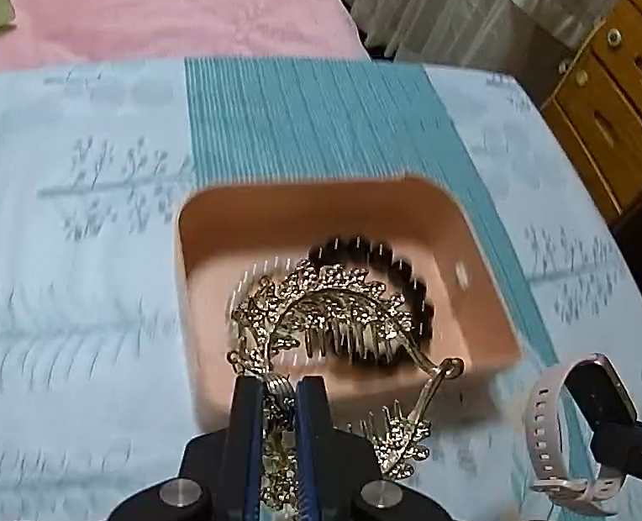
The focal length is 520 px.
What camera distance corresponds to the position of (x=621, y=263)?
1.362 feet

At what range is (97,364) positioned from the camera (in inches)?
9.96

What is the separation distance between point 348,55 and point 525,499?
58.6cm

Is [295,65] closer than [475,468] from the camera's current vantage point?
No

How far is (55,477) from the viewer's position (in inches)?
8.46

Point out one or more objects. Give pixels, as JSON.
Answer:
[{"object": "gold hair comb", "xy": [328, 314]}]

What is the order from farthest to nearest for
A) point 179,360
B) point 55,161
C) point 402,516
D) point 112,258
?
point 55,161
point 112,258
point 179,360
point 402,516

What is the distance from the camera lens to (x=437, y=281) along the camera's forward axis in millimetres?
340

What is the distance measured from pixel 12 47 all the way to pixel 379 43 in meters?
1.218

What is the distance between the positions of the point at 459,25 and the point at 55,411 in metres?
1.258

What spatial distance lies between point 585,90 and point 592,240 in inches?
28.40

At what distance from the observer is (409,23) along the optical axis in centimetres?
137.5

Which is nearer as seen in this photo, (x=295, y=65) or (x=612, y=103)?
(x=295, y=65)

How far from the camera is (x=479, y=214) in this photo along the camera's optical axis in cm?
39.0

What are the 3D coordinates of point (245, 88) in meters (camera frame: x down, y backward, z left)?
(-0.138, -0.397, 0.059)

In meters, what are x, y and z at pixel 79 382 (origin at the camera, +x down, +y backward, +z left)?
(0.065, -0.245, 0.125)

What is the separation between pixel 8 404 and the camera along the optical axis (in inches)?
8.88

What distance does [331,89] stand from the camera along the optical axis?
42.3cm
